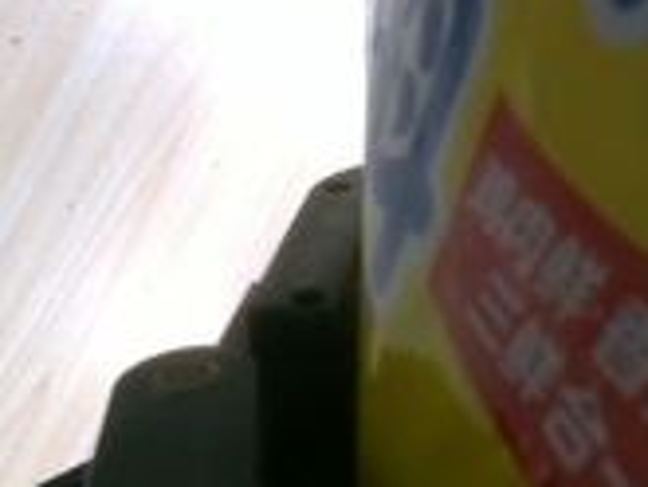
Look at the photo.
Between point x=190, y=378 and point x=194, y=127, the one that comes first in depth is point x=190, y=378.
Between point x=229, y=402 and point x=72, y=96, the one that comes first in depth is point x=229, y=402.
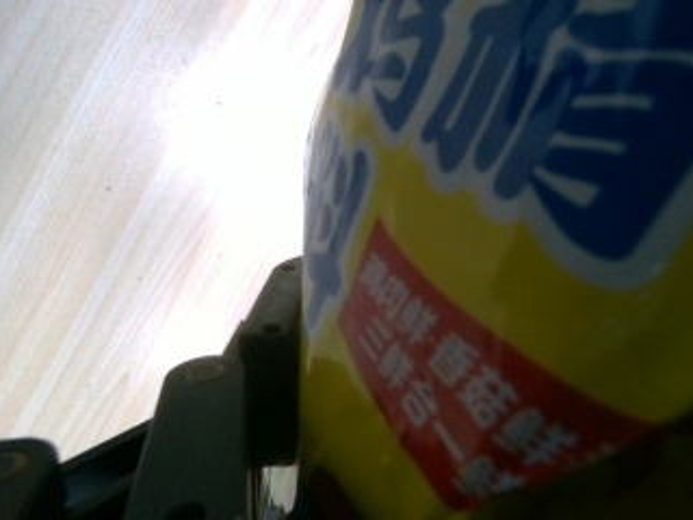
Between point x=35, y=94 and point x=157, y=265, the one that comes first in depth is point x=35, y=94.
